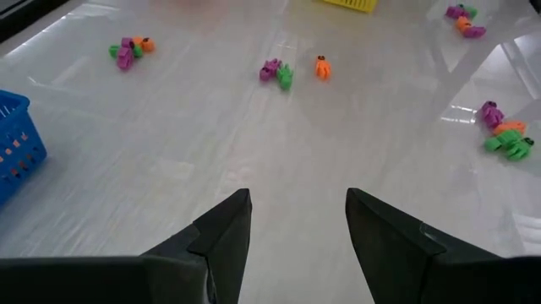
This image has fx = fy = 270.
If you want to line up with the blue basket near column 23, row 153, is it a left or a right move?
[A] left
[B] right
Answer:
A
In the direction the gripper is pointing, how far off is the blue basket near column 23, row 153?
[A] 0.055 m
[B] 0.085 m
Answer:
B
